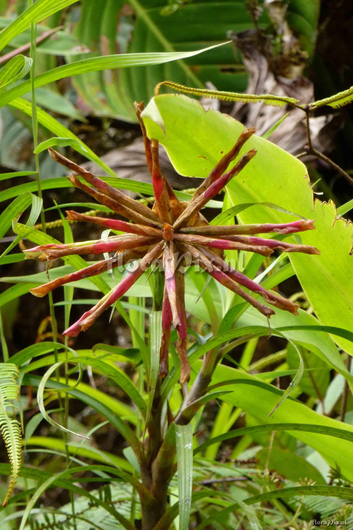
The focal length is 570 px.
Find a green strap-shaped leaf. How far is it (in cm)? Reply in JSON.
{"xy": [95, 406], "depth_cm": 54.6}
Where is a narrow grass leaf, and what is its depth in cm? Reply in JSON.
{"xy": [154, 355], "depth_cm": 47.7}
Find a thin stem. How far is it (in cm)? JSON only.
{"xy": [43, 226], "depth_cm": 55.5}
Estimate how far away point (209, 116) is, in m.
0.465
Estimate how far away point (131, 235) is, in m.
0.435
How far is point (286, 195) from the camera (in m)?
0.516
